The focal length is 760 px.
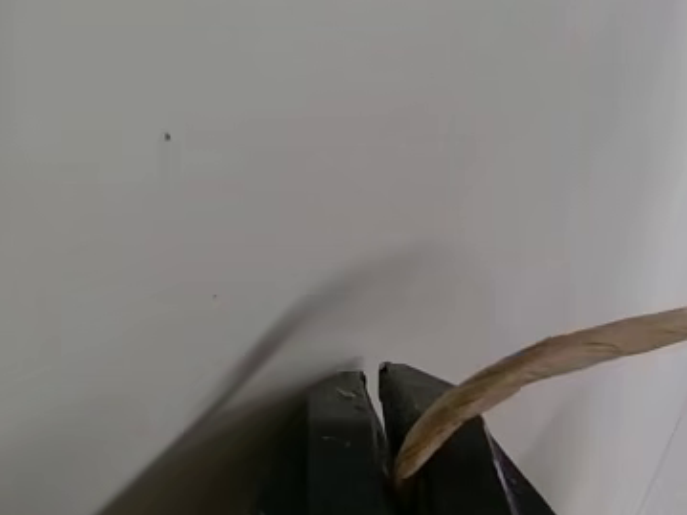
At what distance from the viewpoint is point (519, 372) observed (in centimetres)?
7.5

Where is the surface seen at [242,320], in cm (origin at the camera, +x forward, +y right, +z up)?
(8.5, -1.2, -0.7)

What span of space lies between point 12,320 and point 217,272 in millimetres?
24

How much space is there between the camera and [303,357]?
96 mm

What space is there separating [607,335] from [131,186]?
49 mm

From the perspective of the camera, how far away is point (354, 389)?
83mm

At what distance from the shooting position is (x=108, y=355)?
0.07m

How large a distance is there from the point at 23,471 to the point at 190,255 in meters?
0.03

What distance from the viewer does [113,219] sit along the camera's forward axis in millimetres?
68

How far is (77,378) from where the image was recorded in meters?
0.07

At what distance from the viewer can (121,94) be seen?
67mm

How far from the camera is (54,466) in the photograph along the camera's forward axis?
0.07 metres

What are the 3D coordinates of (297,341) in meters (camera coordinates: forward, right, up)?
(0.094, -0.006, -0.011)

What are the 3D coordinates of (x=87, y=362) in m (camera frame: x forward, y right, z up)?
(0.068, -0.024, -0.010)

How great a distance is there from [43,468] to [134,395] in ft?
0.04

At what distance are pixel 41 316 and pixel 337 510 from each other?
1.22 inches

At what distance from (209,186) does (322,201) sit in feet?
0.06

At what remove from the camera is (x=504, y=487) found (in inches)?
2.70
